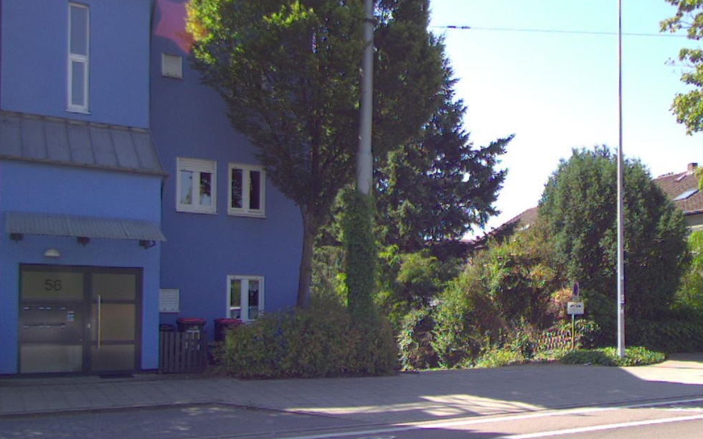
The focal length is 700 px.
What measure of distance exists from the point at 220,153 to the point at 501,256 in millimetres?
10638

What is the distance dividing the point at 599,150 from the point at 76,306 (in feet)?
58.5

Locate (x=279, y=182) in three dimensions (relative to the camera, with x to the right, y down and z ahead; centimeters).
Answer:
(-164, -80, 1671)

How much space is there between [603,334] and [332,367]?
1039 centimetres

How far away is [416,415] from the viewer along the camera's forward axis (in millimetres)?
10457

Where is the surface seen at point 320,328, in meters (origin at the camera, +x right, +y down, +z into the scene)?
(-0.62, 2.14, 14.32)

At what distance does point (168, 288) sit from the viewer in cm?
1717

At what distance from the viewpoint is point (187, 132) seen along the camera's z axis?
17727mm

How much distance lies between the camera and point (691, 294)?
81.6ft

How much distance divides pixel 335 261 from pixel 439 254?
5291 mm

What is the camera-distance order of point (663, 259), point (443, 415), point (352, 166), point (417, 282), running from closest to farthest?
point (443, 415)
point (352, 166)
point (663, 259)
point (417, 282)

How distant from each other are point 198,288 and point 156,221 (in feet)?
10.7

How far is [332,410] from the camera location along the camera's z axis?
10.6m

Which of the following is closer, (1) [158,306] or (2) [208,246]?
(1) [158,306]

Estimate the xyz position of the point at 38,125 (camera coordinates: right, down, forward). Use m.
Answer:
(-6.24, -1.77, 14.93)

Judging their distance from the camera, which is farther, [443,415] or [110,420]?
[443,415]

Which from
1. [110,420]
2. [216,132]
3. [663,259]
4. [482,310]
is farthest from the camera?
[482,310]

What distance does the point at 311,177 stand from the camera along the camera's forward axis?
53.2 ft

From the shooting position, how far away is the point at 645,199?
21.8 m

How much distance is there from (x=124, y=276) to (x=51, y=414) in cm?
477

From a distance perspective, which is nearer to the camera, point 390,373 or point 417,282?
point 390,373

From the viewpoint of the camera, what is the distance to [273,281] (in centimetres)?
1825

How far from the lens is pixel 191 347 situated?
581 inches
